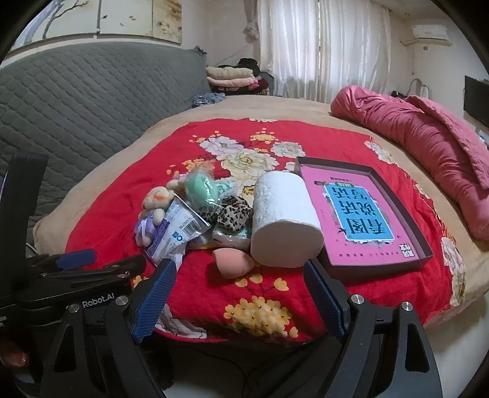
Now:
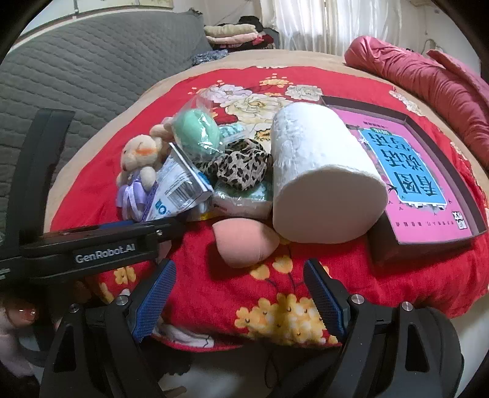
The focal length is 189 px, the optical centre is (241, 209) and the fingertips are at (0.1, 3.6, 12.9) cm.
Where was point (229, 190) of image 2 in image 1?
[224, 231]
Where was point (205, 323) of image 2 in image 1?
[204, 315]
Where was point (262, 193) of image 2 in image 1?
[245, 233]
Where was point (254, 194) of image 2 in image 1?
[239, 234]
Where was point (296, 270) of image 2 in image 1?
[265, 282]
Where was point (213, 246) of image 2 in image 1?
[213, 265]
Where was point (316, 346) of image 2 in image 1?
[281, 339]
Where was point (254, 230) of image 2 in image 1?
[239, 256]
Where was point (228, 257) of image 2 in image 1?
[223, 272]
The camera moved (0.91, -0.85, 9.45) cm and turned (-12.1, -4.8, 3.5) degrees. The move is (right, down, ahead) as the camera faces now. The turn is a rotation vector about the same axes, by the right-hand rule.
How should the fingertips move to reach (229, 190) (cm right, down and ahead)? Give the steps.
In image 1: (224, 231)
Lens distortion: small
Corrected for the turn = (224, 231) rotated by (12.1, 4.8, -3.5) degrees = (240, 191)
Disparity in x = 240 - 229 = 11 px
Pixels from centre = 240 - 241 = -1 px
Depth = (focal length * move right - pixels from centre * move ahead) / disparity = (189 * 0.91 - (-1) * 9.45) / 11 = (171.99 - (-9.45)) / 11 = 181.44 / 11 = 16.5 cm
Right of the camera = (x - centre x) * depth / focal length = (229 - 241) * 16.5 / 189 = -1.0 cm
Down from the camera = (y - centre y) * depth / focal length = (190 - 209) * 16.5 / 189 = -1.7 cm
From the fingertips = (right, down, depth) - fingertips = (-1.0, -1.7, 16.5) - (0.1, 3.6, 12.9) = (-1.1, -5.3, 3.6) cm
Between the fingers? no
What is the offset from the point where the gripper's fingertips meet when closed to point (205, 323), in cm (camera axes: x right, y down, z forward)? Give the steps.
In image 1: (204, 315)
Lens distortion: large, but it mostly cancels out here
Corrected for the turn = (204, 315) rotated by (12.1, 4.8, -3.5) degrees = (227, 268)
Disparity in y = 268 - 323 = -55 px
Pixels from centre = 268 - 209 = 59 px
Depth = (focal length * move down - pixels from centre * move ahead) / disparity = (189 * (-0.85) - 59 * 9.45) / (-55) = (-160.65 - 557.55) / (-55) = -718.2 / (-55) = 13.1 cm
Right of the camera: about -2.9 cm
Down from the camera: about 9.2 cm
From the fingertips = (right, down, depth) - fingertips = (-2.9, 9.2, 13.1) - (0.1, 3.6, 12.9) = (-3.0, 5.6, 0.2) cm
Between the fingers? no
